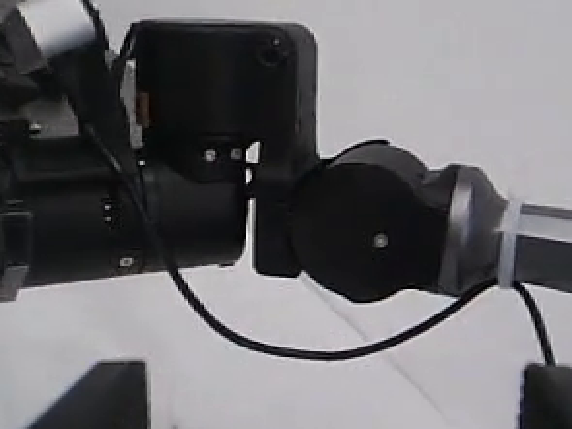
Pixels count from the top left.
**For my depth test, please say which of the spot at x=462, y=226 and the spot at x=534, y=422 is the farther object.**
the spot at x=462, y=226

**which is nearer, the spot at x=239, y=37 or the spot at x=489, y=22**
the spot at x=239, y=37

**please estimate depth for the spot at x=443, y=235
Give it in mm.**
362 mm

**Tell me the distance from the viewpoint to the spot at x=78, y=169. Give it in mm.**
352 mm

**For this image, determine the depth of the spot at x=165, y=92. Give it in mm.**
368 mm

